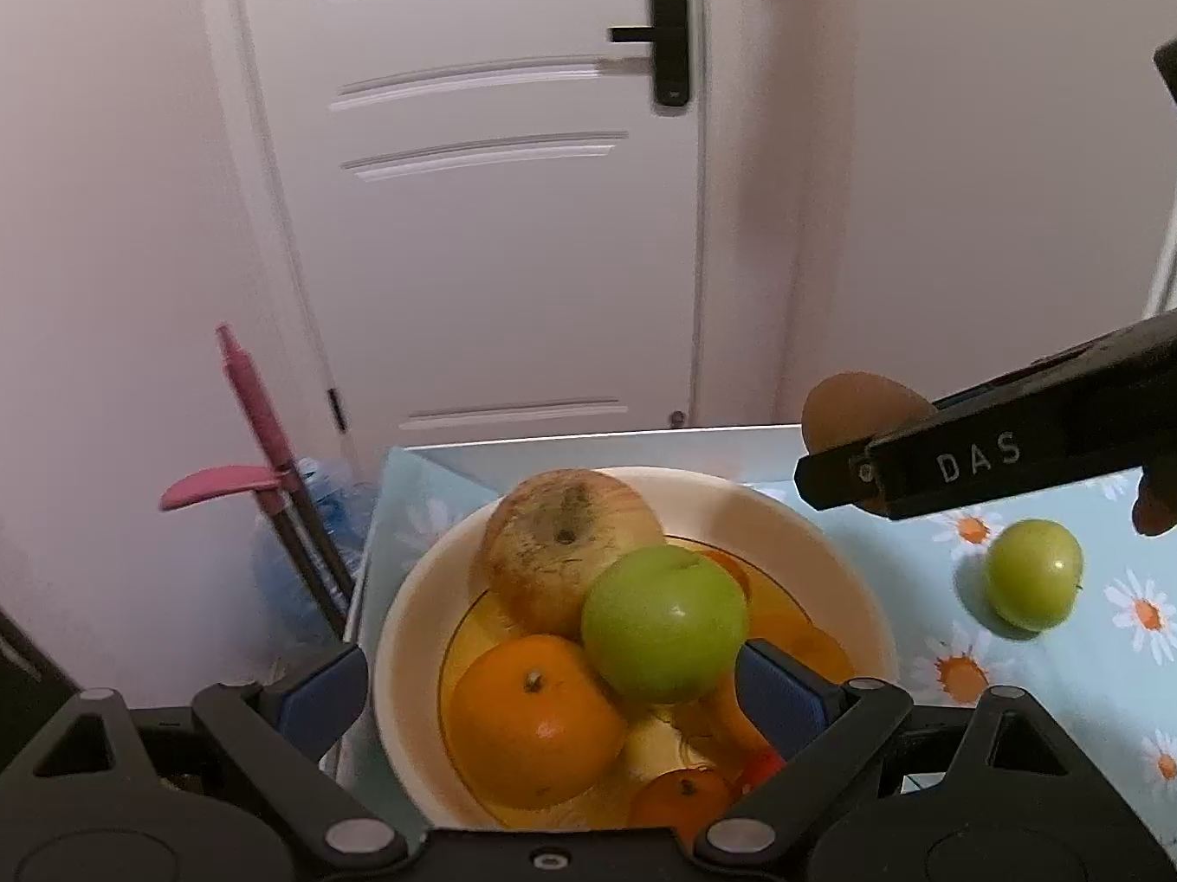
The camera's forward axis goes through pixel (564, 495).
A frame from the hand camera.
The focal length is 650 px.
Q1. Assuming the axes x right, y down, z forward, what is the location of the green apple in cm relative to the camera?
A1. 3.2, 3.5, 18.6

